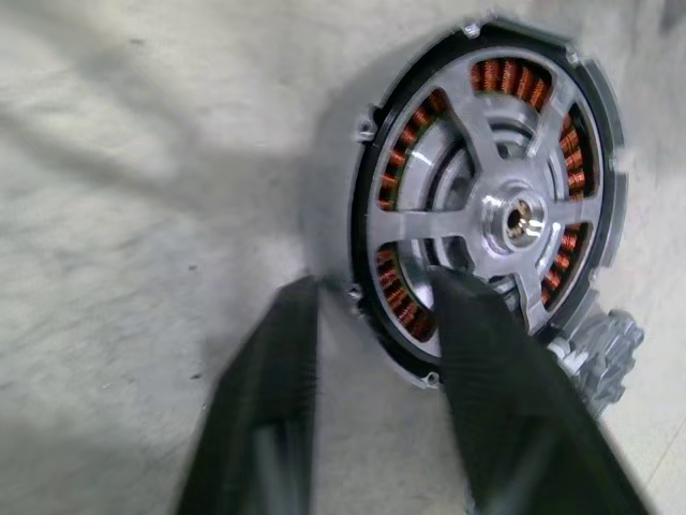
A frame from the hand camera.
[INFO] which farther the point at 619,344 or the point at 530,227: the point at 619,344
[INFO] the point at 229,377 distance to camera: 6.8 cm
[INFO] est. distance the point at 368,237 to the point at 601,200: 8.5 cm
[INFO] Distance (the point at 166,290, the point at 530,227): 9.5 cm
[INFO] camera range to the point at 24,227: 7.9 cm
[INFO] closest between the point at 601,200 and the point at 166,290: the point at 166,290
[INFO] distance from camera to the point at 368,237: 9.9 cm
